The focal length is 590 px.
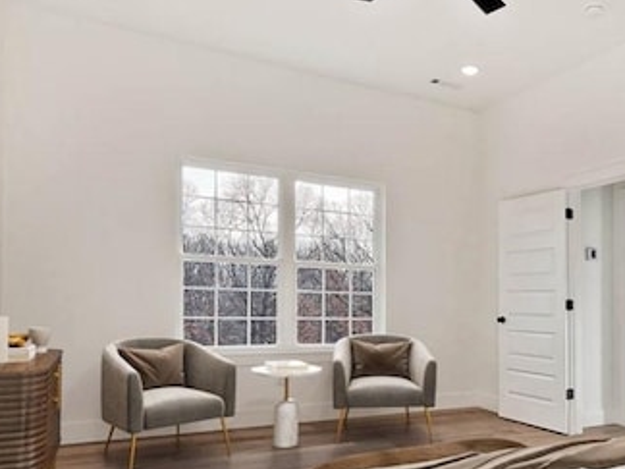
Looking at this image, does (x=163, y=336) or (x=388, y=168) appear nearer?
(x=163, y=336)

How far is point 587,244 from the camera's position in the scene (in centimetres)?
478

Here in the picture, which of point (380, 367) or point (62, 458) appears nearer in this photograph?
point (62, 458)

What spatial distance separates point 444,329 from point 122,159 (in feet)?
10.3

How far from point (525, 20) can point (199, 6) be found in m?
2.23

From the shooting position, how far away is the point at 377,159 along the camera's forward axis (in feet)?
18.5

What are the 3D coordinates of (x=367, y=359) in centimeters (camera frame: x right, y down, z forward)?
(47, 106, 492)

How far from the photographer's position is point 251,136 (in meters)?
5.25

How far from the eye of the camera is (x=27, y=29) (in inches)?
187

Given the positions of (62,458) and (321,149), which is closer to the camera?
(62,458)

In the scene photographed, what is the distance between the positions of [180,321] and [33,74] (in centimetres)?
199

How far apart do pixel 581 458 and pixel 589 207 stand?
12.8 ft

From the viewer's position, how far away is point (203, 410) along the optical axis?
3961mm

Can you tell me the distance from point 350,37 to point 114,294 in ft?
8.49

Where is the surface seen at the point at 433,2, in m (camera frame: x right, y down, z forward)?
(0.82, -1.51, 4.01)

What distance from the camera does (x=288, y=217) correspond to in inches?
209

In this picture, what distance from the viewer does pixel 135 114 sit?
4952mm

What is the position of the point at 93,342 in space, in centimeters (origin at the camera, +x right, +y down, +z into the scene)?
(-155, 81, 463)

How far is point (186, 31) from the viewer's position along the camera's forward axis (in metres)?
4.90

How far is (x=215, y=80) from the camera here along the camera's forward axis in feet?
17.0

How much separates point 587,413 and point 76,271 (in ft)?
13.6
